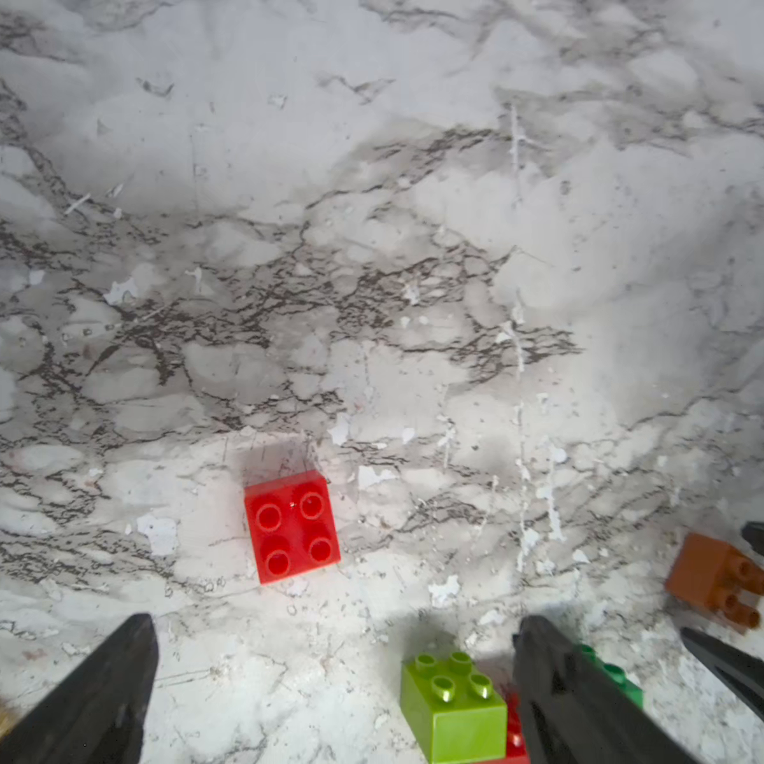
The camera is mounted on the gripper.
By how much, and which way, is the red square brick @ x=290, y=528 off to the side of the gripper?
0.016 metres to the left
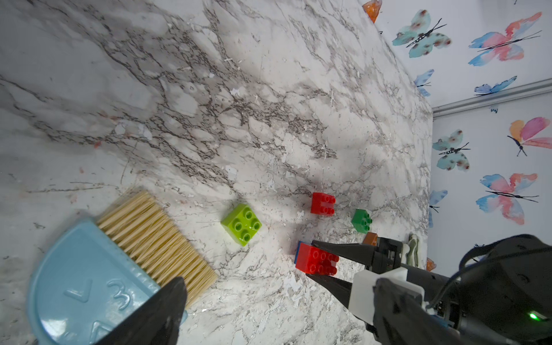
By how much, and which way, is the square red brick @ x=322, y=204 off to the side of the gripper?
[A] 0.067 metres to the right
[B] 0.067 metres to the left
A
